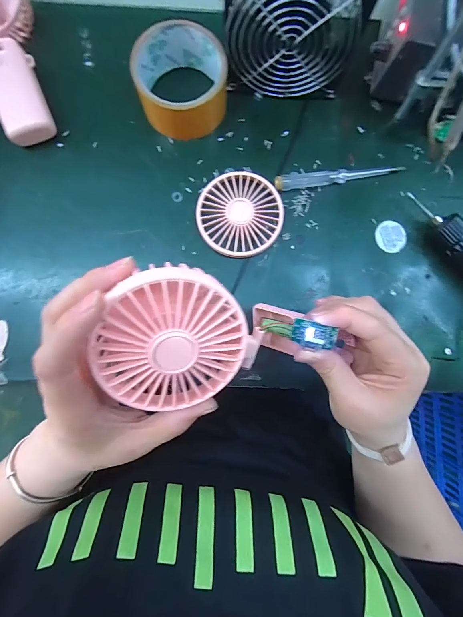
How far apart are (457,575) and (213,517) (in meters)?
0.23

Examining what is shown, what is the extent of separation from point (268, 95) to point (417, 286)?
0.854ft

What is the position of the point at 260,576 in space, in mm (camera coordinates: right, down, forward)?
(18, 169, 186)

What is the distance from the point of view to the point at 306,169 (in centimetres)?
32.1

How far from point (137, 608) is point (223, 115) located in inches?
16.21

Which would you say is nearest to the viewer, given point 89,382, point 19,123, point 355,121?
point 89,382

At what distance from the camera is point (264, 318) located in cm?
28.4

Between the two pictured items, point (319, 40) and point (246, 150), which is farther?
point (246, 150)

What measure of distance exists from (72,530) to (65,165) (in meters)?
0.33

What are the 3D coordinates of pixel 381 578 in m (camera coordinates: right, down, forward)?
(0.094, 0.170, 0.185)

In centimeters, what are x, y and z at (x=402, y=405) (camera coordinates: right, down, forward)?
(12.4, 7.0, 21.4)

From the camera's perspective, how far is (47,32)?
0.32 metres

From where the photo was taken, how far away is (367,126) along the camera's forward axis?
0.33 meters

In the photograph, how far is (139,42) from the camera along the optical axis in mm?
279

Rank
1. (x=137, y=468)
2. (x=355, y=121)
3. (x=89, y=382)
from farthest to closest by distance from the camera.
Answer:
(x=355, y=121), (x=137, y=468), (x=89, y=382)

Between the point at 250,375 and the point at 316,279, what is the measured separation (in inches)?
4.89

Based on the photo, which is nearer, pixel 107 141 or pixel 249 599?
pixel 249 599

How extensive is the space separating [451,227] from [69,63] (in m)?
0.43

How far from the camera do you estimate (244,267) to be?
316mm

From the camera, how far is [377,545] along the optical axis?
8.20 inches

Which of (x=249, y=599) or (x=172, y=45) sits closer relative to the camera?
(x=249, y=599)

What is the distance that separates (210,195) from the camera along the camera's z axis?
30.6 centimetres

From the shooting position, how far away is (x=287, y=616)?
0.17 m
